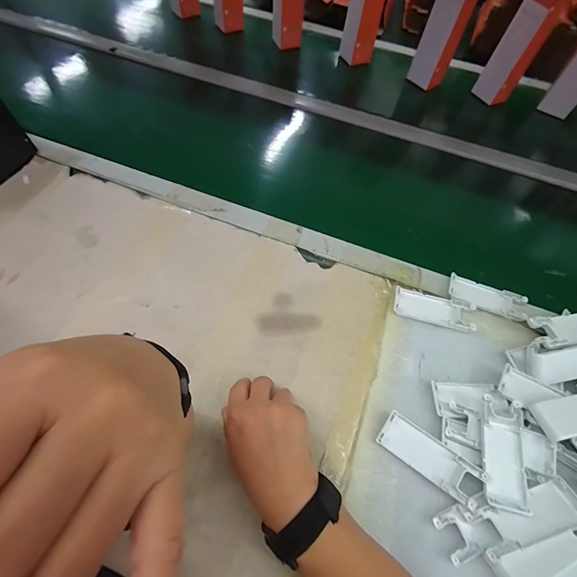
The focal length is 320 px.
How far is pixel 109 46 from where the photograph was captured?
0.719 metres

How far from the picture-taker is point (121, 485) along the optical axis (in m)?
0.101

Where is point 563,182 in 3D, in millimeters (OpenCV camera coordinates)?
(534, -205, 619)

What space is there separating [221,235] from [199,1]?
2.420ft

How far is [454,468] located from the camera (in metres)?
0.328

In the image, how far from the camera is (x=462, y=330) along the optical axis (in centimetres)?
41.6

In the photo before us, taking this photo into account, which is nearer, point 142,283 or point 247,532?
point 247,532

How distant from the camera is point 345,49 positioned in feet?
2.410

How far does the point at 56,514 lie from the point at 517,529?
15.23 inches

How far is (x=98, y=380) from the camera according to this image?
0.103 metres

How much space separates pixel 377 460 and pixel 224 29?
0.963 m

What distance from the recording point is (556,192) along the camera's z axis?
84.4 cm

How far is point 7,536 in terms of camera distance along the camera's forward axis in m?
0.080

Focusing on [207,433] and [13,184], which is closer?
[207,433]

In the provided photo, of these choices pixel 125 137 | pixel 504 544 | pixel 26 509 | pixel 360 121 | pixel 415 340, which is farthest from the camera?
pixel 125 137

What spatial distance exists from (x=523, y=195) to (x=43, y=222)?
1.071m

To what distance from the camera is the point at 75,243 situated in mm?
463

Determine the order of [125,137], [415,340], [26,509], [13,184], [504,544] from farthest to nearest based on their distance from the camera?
[125,137] → [13,184] → [415,340] → [504,544] → [26,509]

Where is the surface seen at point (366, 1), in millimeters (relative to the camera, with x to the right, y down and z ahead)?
(158, -582, 648)

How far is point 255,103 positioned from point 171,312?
73.2 cm

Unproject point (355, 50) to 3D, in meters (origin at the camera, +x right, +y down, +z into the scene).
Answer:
(0.151, -0.540, 0.724)

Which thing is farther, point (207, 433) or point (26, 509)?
point (207, 433)

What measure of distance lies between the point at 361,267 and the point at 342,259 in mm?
29
